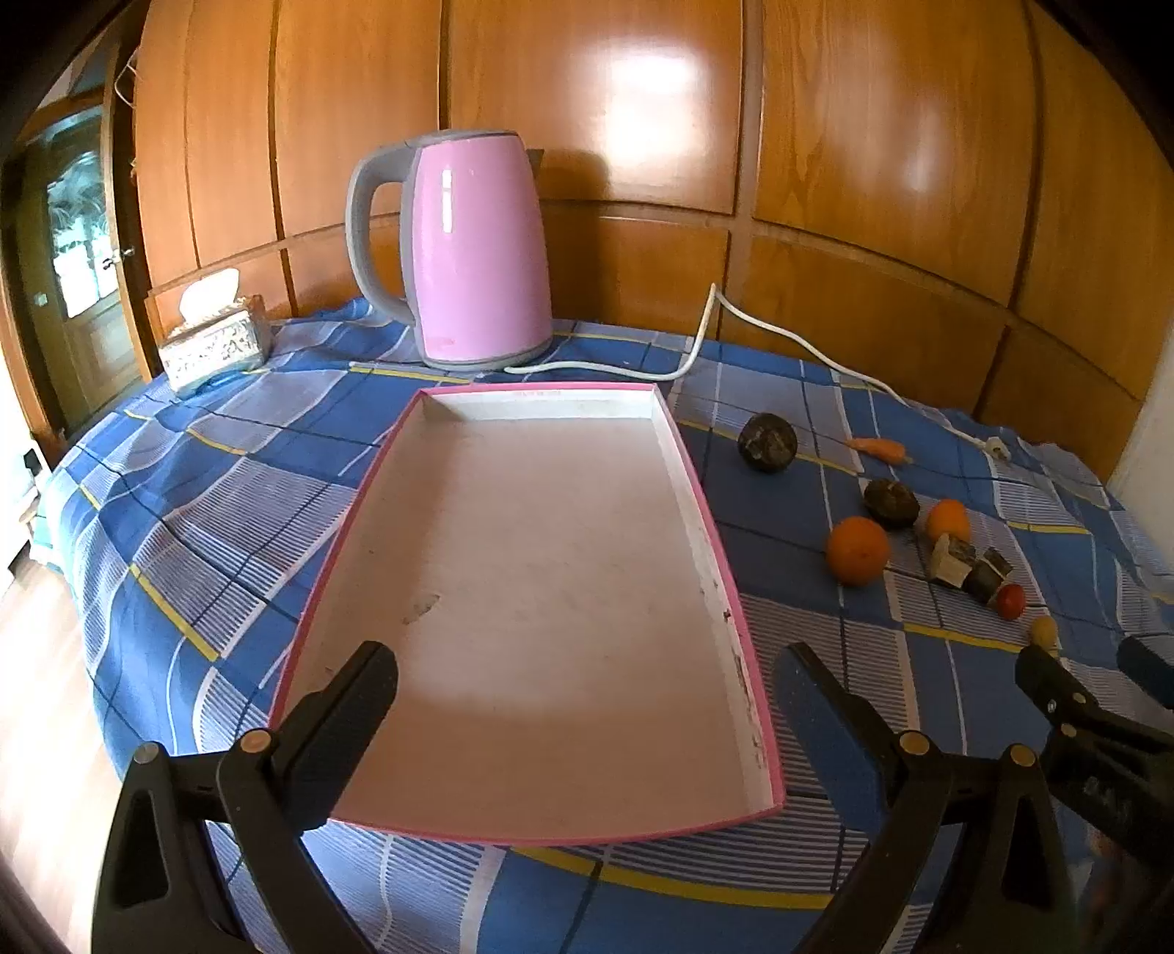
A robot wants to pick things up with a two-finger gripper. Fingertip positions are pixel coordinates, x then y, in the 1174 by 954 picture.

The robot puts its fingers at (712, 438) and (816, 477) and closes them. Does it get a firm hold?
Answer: Yes

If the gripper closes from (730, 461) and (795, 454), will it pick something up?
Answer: Yes

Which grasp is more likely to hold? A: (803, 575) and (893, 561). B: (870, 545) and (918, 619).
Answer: A

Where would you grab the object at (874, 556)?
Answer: [[809, 536], [890, 591]]

